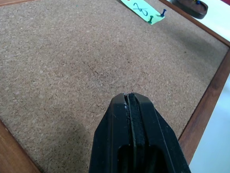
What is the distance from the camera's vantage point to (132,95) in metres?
0.085

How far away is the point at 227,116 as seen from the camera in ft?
0.649

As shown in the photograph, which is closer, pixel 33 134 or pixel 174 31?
pixel 33 134

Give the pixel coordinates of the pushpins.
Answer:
(163, 13)

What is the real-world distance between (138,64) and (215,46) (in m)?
0.186

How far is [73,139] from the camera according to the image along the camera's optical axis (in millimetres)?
127

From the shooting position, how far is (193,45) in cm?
26.7

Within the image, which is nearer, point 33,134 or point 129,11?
point 33,134

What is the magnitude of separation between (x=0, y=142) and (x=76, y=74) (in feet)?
0.289

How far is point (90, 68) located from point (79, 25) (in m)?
0.080

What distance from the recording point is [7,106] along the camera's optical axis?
0.127m

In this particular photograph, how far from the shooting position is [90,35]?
0.688 feet

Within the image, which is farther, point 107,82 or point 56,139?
point 107,82

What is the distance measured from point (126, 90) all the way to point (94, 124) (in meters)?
0.053

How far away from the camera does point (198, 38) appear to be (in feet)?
0.938

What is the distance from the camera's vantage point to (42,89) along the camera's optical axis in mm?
144

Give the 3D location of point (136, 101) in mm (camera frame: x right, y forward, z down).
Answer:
(11, 79, 8)

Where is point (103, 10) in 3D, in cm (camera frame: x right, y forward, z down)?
(-2.0, 25.5, -12.7)
